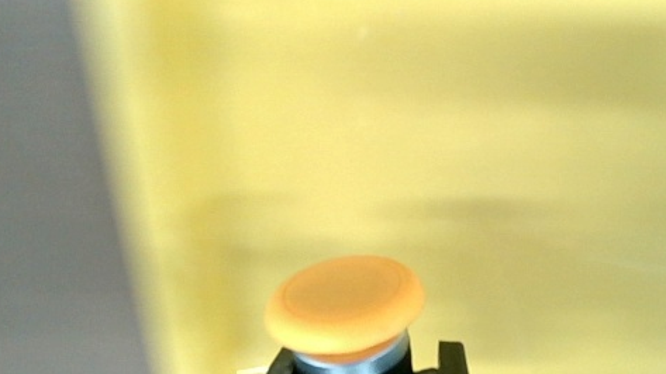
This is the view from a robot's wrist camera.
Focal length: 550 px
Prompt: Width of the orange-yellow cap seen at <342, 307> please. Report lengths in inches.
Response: About 1.6in across.

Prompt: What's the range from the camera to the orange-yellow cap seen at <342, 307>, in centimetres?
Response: 14.3cm.

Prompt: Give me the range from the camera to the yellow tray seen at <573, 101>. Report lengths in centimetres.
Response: Somewhere near 20.8cm.

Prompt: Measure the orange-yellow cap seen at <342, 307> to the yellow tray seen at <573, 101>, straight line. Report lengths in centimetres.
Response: My estimate is 12.1cm.

